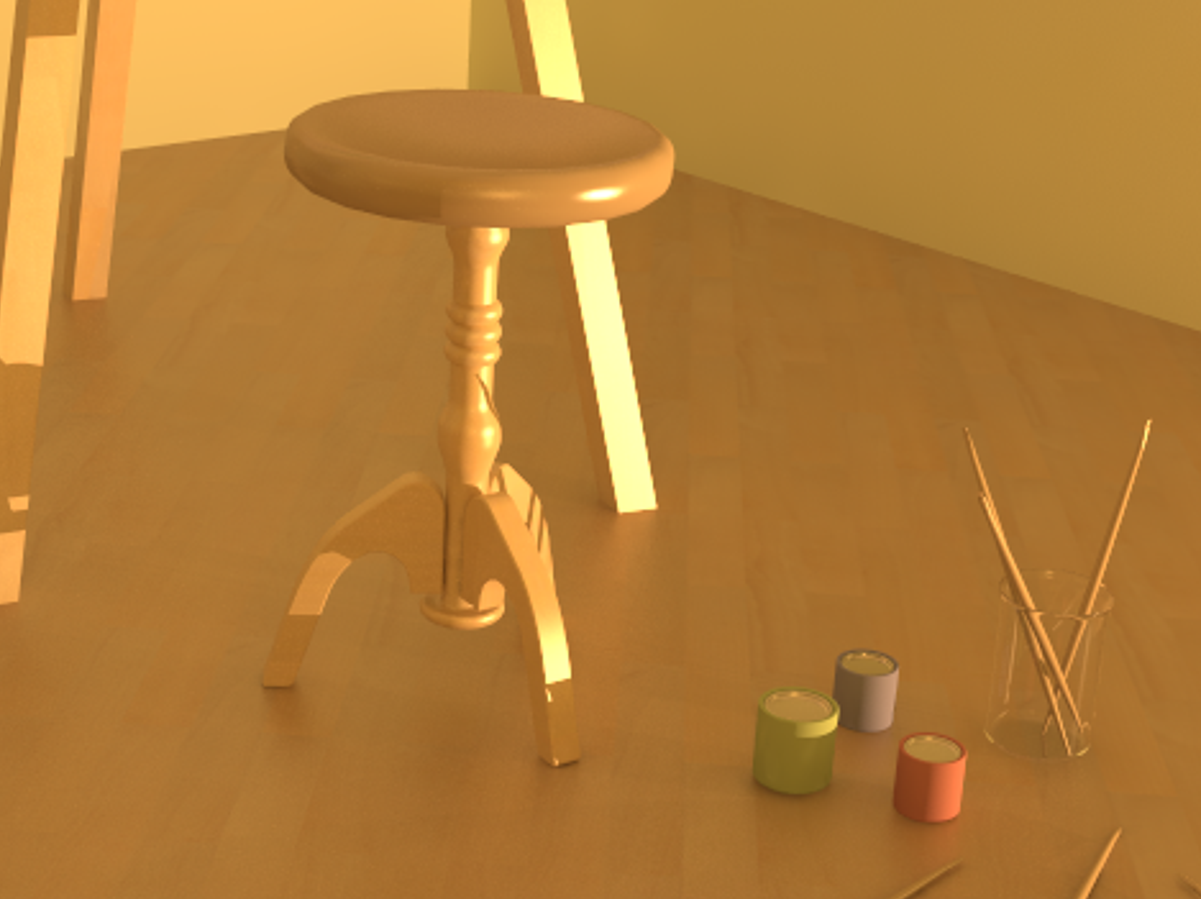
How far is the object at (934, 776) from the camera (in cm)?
202.4
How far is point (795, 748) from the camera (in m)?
2.02
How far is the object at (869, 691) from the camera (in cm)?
217.9
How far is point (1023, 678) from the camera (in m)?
2.09
